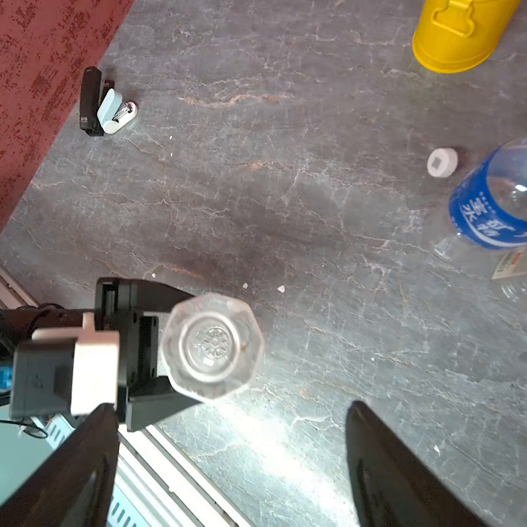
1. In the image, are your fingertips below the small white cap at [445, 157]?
Yes.
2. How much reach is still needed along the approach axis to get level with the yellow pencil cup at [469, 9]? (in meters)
0.305 m from the fingertips.
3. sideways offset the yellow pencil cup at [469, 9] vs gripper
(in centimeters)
23.4 cm to the right.
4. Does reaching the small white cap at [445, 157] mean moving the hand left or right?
The small white cap at [445, 157]? right.
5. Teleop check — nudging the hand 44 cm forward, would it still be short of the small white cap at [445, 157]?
no
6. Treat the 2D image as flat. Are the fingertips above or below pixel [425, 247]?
In the 2D image, the fingertips are below pixel [425, 247].
